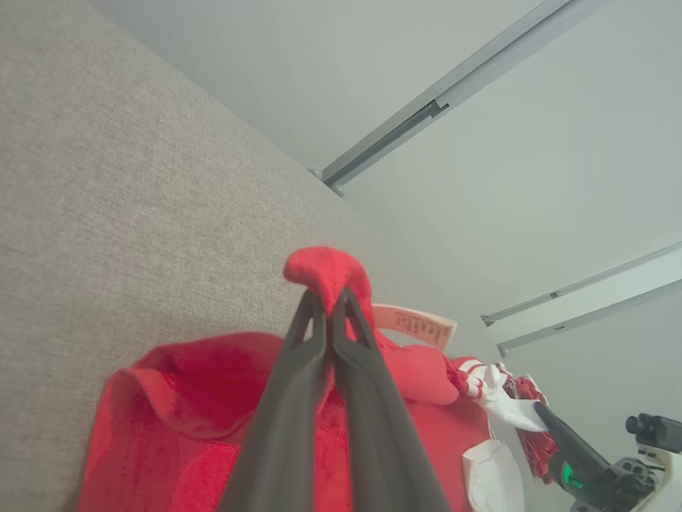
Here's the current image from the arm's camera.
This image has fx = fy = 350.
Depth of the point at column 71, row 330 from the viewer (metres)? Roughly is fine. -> ~0.13 metres.
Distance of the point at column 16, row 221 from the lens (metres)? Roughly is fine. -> ~0.13 metres.
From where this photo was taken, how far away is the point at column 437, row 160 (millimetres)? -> ~754 millimetres.
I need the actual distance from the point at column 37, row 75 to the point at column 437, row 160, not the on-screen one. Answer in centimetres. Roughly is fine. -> ~70 centimetres.
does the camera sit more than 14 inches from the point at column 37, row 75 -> No.
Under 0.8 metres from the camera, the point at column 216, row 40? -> Yes.
